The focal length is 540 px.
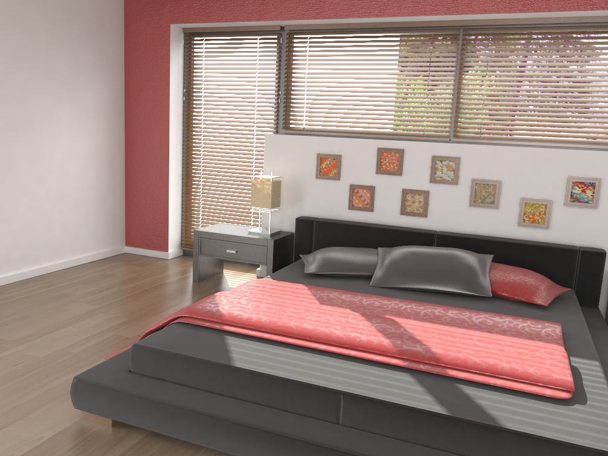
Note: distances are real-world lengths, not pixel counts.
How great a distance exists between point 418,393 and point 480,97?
2.77m

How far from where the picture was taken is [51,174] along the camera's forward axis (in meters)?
4.30

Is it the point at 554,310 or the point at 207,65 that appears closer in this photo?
the point at 554,310

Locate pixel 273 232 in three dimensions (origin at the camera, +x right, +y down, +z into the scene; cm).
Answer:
(-24, 4, 420)

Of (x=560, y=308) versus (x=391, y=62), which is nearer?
(x=560, y=308)

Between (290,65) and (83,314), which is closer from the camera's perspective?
(83,314)

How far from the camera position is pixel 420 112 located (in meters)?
4.16

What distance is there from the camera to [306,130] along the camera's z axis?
15.0 feet

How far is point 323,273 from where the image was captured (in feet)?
11.2

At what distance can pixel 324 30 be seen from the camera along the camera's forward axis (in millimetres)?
4401

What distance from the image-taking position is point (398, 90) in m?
4.28

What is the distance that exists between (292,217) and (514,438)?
2902 mm

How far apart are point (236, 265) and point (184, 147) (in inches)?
47.5

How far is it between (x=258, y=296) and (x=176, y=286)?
1.55 metres

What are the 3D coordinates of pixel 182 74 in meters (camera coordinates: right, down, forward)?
(-1.12, -1.41, 4.93)

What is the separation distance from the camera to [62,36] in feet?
14.0

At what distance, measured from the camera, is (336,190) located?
13.9 ft

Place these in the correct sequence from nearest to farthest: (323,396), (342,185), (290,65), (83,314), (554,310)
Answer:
(323,396) < (554,310) < (83,314) < (342,185) < (290,65)

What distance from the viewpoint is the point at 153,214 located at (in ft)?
16.5

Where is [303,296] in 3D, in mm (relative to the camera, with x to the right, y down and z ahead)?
(-5, 374, 2923)

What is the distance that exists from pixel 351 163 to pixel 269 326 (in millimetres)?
2056

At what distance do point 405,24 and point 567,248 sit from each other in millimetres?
2030

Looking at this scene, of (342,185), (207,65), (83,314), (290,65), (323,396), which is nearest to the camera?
(323,396)
